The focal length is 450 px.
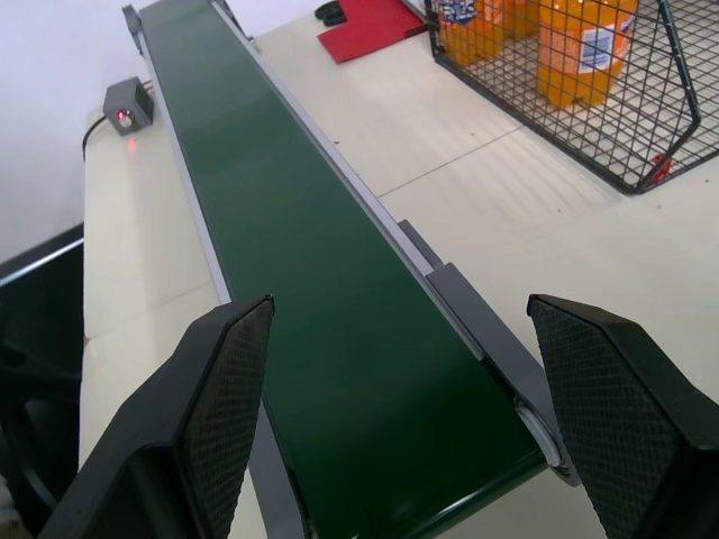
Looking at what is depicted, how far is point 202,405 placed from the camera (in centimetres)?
6.3

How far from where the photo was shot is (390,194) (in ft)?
1.08

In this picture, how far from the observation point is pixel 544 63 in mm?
325

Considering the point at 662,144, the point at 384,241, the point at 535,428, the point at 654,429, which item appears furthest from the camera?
the point at 662,144

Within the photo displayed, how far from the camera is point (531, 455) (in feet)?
0.41

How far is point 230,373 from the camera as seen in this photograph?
0.07 meters

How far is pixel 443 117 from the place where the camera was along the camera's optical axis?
37.1 centimetres

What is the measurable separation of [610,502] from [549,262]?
0.20 m

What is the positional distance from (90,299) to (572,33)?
408mm

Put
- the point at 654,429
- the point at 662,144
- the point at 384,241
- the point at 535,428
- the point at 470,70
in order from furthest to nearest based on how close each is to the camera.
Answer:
the point at 470,70
the point at 662,144
the point at 384,241
the point at 535,428
the point at 654,429

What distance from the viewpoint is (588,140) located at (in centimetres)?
30.3

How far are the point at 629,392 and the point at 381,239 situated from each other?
0.430 feet

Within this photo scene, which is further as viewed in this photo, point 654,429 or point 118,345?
point 118,345

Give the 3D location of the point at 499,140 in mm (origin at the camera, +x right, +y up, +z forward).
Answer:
(106, 99, 335)

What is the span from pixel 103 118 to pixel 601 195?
56.6 cm

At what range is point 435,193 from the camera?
1.039 feet

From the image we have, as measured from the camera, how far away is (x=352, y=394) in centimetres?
14.5

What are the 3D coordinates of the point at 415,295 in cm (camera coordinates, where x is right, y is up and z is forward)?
(2.1, -0.9, 16.8)

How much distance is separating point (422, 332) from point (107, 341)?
26.3 centimetres

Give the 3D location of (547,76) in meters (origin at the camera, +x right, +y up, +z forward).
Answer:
(0.141, 0.146, 0.330)

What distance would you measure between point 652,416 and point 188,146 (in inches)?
11.51

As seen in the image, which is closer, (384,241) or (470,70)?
(384,241)

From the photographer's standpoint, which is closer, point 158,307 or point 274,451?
point 274,451
